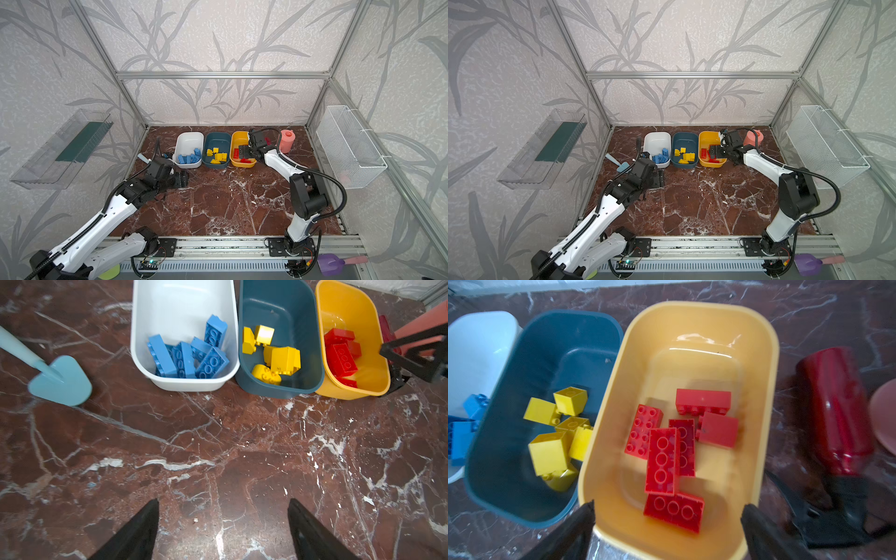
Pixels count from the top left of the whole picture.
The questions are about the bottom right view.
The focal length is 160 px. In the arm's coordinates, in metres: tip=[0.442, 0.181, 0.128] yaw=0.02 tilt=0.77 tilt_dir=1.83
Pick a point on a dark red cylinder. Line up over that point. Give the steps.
Dark red cylinder: at (836, 410)
Spot straight below the gripper: (681, 491)
Offset right in the image ≈ 0.153 m
Offset up in the image ≈ 0.073 m
Image right, in the arm's axes = (cos(yaw), sin(yaw)) = (cos(0.02), sin(0.02)) = (1.000, 0.020)
Image up, in the arm's axes = (-sin(yaw), cos(yaw)) = (-0.020, 1.000)
Move = offset right × image right + offset up × image up = 0.153 × (1.000, 0.020) + 0.073 × (-0.020, 1.000) = (0.152, 0.076) m
New position = tip + move = (0.442, 0.181) + (0.152, 0.076) = (0.594, 0.257) m
Length of the move = √(0.152² + 0.076²) = 0.170 m
Lined up before moving (within 0.02 m)? 0.170 ≥ 0.02, so no
